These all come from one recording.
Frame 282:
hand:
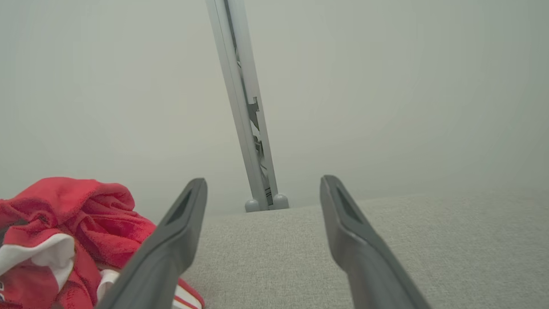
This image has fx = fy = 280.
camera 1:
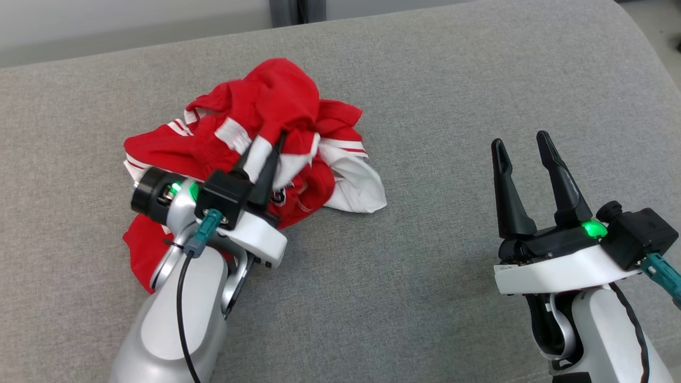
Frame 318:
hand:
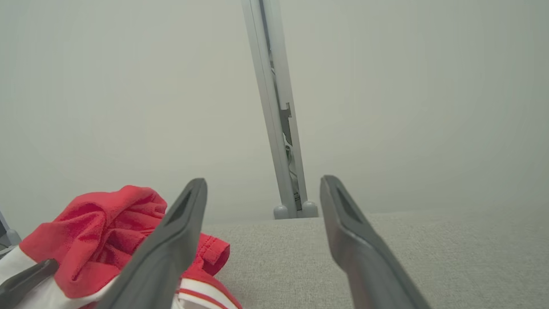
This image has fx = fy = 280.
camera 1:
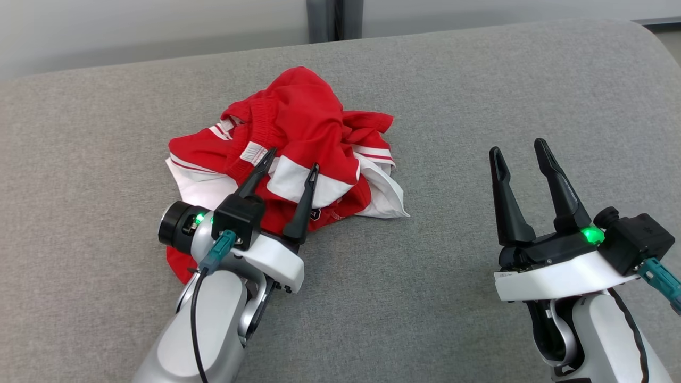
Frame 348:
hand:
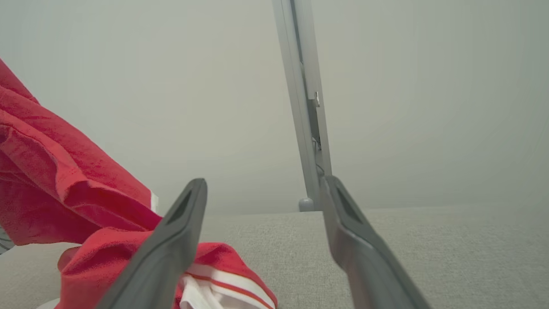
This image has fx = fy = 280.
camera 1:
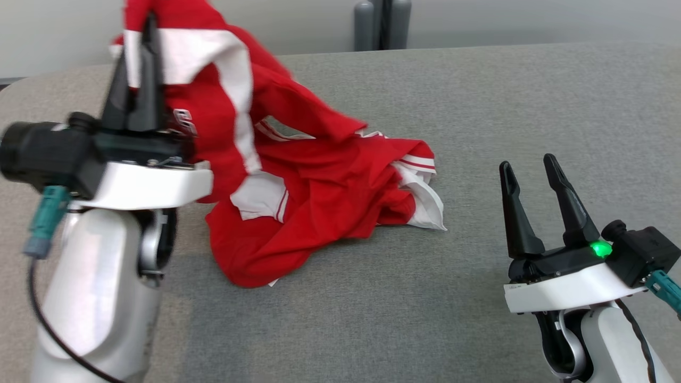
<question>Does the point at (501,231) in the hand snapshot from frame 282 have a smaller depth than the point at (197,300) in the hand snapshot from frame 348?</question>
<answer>No.</answer>
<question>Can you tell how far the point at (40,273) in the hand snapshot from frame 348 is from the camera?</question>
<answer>About 38.3 cm.</answer>
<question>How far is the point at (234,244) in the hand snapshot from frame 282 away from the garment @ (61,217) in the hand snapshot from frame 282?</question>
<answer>About 20.3 cm.</answer>
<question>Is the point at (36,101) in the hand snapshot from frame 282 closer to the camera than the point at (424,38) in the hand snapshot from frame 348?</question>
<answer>No.</answer>
